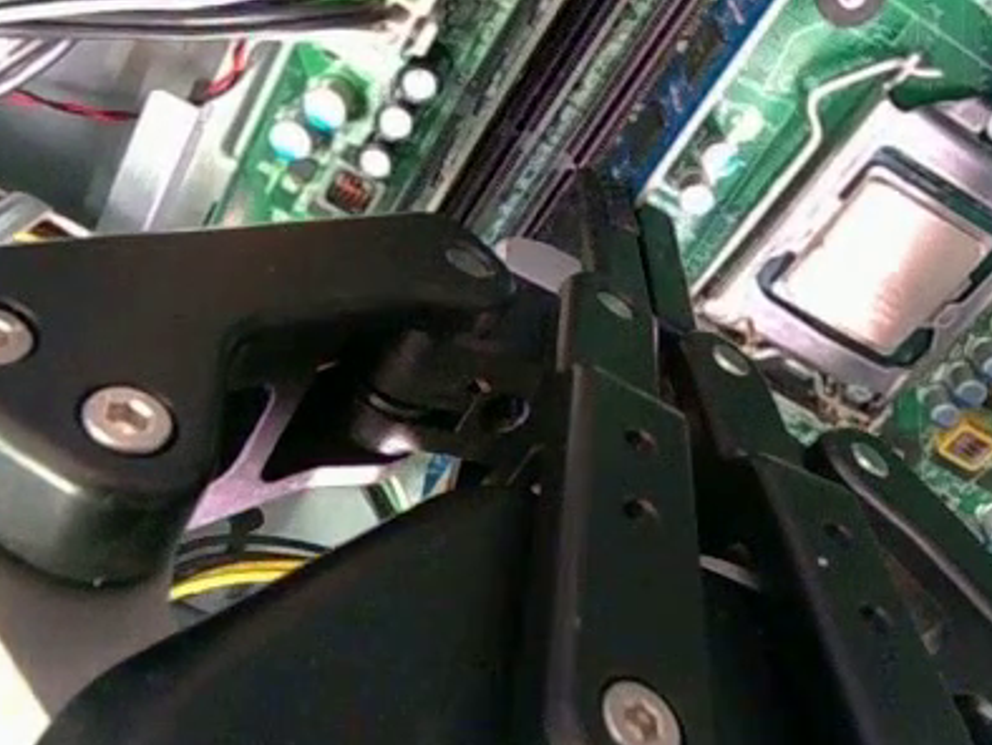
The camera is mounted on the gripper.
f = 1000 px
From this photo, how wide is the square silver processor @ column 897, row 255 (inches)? 1.3 in
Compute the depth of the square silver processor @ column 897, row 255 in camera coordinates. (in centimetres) 19.3 cm
